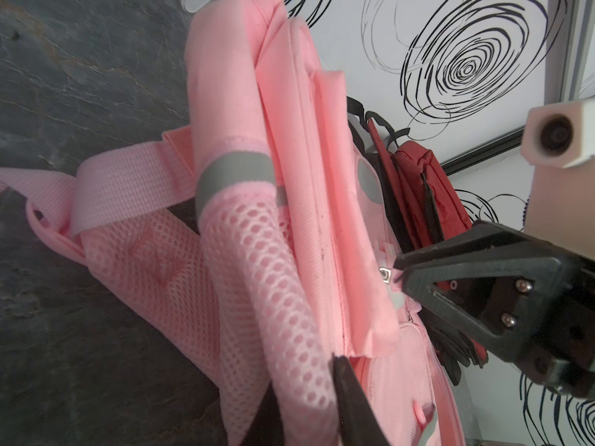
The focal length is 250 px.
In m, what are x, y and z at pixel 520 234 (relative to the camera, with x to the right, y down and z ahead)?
(0.145, 0.007, 0.152)

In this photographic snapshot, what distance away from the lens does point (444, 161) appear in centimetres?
80.1

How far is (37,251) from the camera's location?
4.70 inches

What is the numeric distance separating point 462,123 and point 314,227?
0.776 metres

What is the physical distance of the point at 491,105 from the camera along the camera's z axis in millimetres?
622

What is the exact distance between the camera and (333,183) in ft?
0.408

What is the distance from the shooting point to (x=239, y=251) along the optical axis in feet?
0.238

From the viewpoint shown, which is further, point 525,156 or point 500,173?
point 500,173

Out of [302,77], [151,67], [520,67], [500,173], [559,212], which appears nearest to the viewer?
[302,77]

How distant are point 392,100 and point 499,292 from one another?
56.9cm

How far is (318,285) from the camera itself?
9.6cm

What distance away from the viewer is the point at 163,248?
5.24 inches

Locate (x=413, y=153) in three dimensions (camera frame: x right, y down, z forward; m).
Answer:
(0.242, -0.135, 0.504)

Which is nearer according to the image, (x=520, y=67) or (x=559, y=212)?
(x=559, y=212)

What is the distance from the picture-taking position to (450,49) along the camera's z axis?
0.504 m

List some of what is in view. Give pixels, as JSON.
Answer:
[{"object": "mesh pocket", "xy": [267, 270]}]

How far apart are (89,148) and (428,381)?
0.348 m

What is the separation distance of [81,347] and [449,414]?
332mm
